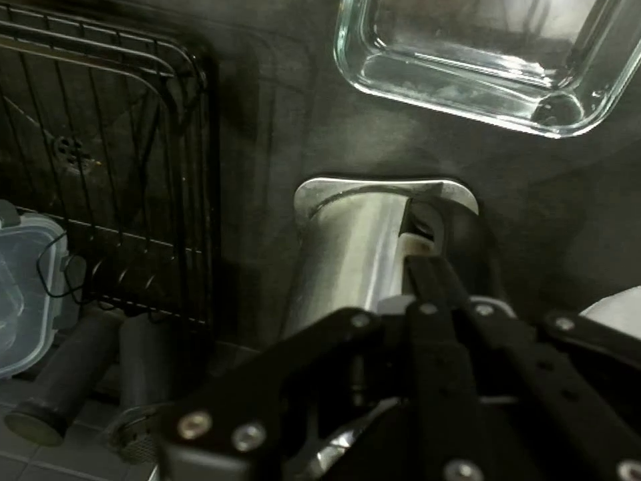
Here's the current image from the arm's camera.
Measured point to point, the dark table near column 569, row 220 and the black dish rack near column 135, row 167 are 38.5 centimeters apart.
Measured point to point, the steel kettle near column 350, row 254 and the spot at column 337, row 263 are 1.3 centimeters apart.
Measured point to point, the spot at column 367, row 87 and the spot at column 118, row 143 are 23.4 centimeters apart.
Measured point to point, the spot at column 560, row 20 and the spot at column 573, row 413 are 32.0 centimeters apart.
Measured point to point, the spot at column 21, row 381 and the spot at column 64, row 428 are 11.1 centimeters apart.
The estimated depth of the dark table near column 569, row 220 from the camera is 41.7 centimeters.
